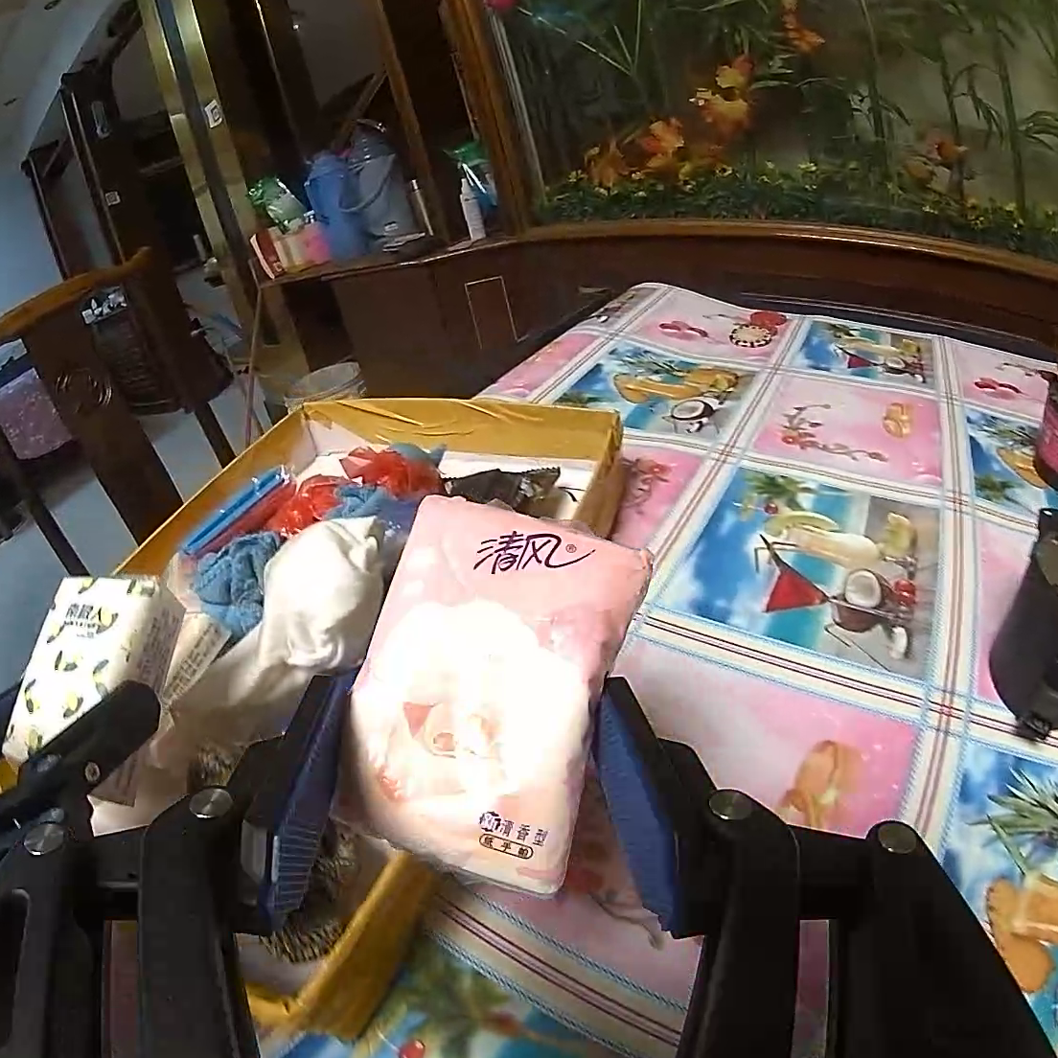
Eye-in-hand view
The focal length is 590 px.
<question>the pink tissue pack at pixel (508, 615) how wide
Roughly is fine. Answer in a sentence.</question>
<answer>The true width of the pink tissue pack at pixel (508, 615) is 5 centimetres.</answer>
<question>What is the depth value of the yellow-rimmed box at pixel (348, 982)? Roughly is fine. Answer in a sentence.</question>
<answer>The range from the camera to the yellow-rimmed box at pixel (348, 982) is 13 centimetres.</answer>
